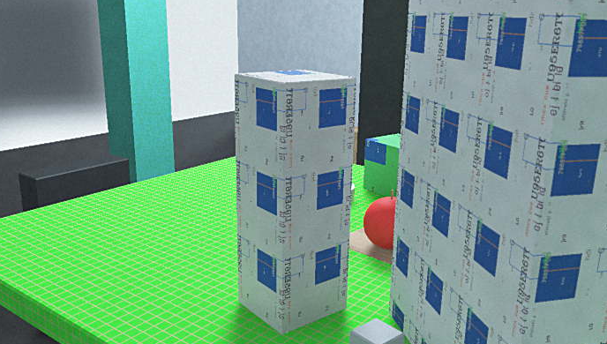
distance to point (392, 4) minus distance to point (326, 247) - 761 mm
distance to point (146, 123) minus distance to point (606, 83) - 2226 mm
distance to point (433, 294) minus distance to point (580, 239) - 111 mm
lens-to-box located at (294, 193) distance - 421 mm
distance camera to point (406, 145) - 428 mm
